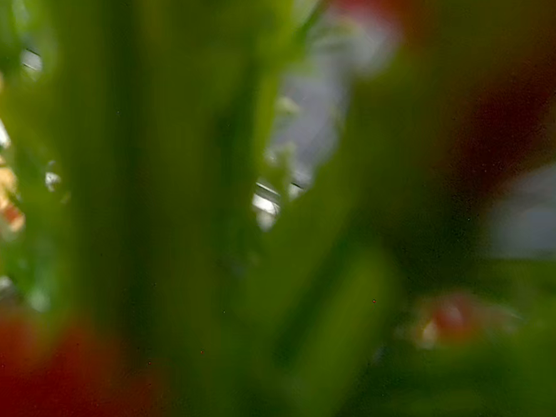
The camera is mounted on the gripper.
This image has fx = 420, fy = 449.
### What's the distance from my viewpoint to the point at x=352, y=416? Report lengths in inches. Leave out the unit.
3.5

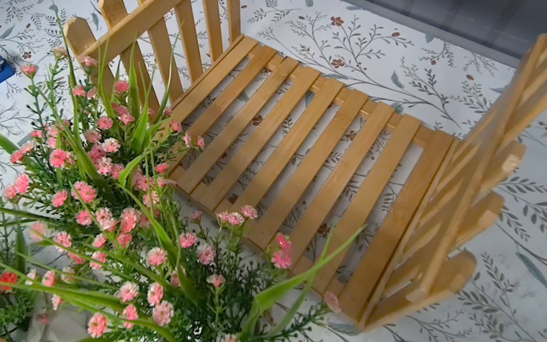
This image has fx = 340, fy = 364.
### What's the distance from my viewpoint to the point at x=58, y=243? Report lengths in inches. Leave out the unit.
7.3

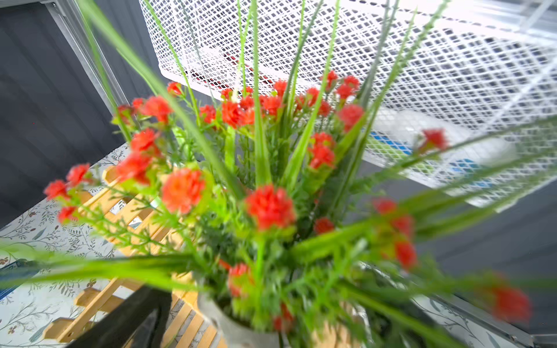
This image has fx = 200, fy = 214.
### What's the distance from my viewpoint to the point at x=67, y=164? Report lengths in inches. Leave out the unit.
22.8

